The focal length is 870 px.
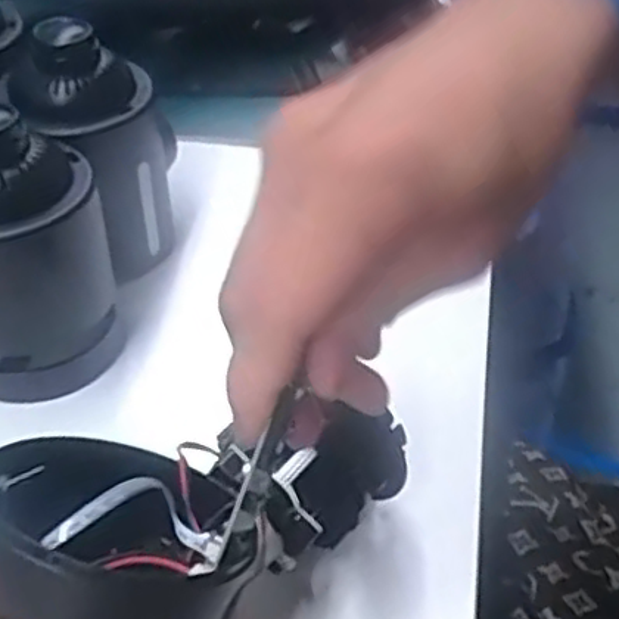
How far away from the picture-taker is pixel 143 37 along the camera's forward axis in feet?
1.968

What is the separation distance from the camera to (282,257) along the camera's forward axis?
0.656ft

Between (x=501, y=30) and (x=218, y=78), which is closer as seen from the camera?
(x=501, y=30)

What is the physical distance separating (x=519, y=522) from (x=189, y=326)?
216mm

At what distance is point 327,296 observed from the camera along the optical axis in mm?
199

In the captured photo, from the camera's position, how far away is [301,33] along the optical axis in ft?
2.268

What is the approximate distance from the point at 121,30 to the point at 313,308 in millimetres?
453

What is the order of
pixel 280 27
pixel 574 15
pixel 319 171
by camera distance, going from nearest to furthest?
pixel 319 171, pixel 574 15, pixel 280 27

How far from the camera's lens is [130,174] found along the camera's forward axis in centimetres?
42.4

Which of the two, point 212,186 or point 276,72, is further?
point 276,72

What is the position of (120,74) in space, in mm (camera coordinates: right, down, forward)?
(-90, -112, 418)

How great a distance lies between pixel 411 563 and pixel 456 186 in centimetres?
19.1

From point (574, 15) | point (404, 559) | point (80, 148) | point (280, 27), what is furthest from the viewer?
point (280, 27)

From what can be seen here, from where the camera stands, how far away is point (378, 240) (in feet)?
0.638

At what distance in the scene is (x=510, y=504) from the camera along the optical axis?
1.410 ft

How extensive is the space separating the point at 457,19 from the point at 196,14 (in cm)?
40.6

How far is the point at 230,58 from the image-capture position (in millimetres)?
650

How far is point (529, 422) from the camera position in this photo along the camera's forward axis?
0.546m

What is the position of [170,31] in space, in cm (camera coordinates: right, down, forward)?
(-9.6, -19.2, 60.3)

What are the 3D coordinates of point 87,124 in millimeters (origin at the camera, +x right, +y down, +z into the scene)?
(-100, -84, 400)

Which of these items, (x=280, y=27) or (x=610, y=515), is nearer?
(x=610, y=515)

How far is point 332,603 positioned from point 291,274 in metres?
0.177

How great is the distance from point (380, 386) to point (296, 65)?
0.491 m
